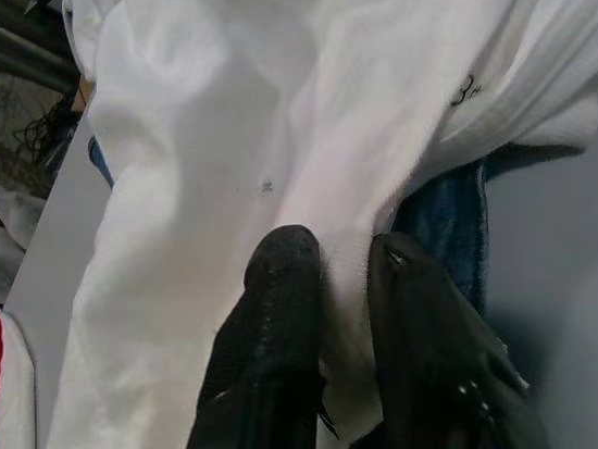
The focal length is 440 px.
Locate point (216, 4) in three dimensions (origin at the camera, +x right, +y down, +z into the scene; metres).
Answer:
(-0.027, -0.072, 0.143)

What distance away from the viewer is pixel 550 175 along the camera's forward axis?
0.125 meters

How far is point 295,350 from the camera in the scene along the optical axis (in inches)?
2.46

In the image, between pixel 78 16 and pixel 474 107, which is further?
pixel 78 16

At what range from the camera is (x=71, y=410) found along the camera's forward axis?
13.1cm

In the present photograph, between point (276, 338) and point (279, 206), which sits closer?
point (276, 338)

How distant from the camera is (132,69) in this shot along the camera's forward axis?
0.490 feet

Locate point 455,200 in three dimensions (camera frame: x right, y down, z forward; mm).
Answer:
(47, -7, 133)

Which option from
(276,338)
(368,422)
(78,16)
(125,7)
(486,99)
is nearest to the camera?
(276,338)

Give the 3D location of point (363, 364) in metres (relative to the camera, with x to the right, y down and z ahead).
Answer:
(0.012, 0.027, 0.086)

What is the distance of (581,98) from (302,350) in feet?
0.363

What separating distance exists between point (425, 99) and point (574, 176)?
0.048 meters

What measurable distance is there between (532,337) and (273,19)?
0.121 meters

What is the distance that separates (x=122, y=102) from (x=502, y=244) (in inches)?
4.93

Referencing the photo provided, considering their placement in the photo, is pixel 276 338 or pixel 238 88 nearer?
pixel 276 338

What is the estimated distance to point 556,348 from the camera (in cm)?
11.4

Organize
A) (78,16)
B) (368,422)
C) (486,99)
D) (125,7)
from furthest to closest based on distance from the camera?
(78,16)
(125,7)
(486,99)
(368,422)

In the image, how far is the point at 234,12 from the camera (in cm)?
14.2

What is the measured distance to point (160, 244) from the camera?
12.7cm

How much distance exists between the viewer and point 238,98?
138mm

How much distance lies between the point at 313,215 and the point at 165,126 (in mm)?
59

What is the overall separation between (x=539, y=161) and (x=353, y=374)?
0.086m

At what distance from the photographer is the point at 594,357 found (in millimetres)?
108
